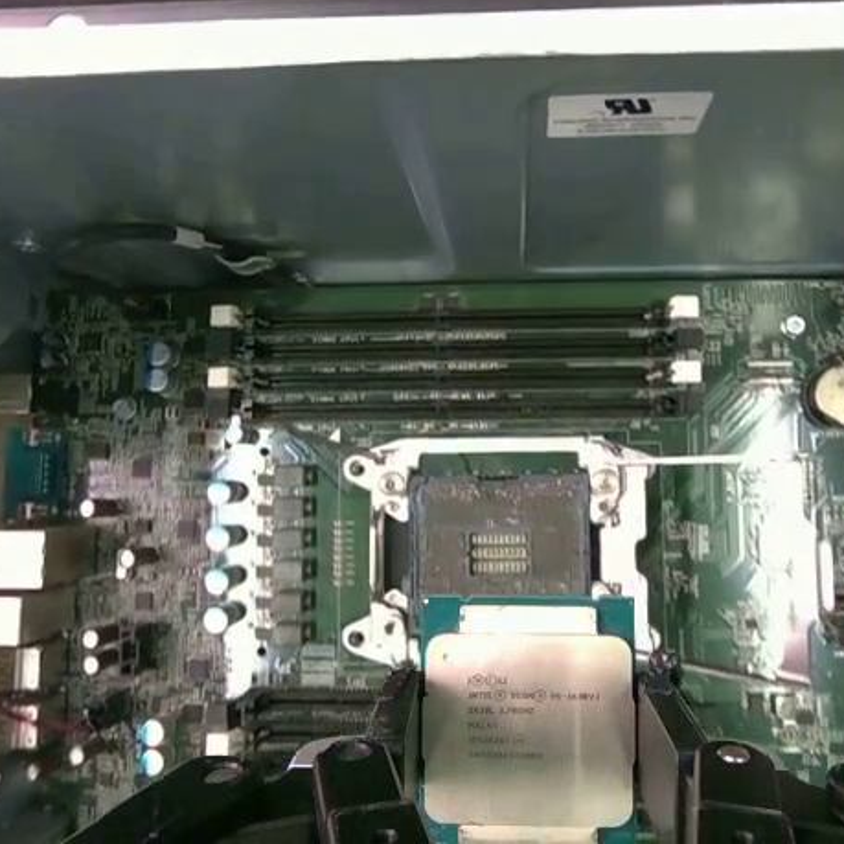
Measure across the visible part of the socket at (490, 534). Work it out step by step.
True span ≈ 5.9 cm
Opposite edges: (410, 534), (591, 534)
Span in pixels = 591 - 410 = 181 px
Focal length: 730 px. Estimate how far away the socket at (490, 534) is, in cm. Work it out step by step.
Distance = focal length · true span / span in pixels = 730 · 5.9 / 181 = 23.8 cm
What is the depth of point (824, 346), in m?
0.244
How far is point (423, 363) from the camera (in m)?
0.248
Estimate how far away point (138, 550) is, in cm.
24.0
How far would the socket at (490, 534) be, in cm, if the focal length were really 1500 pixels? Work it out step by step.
Distance = focal length · true span / span in pixels = 1500 · 5.9 / 181 = 48.9 cm
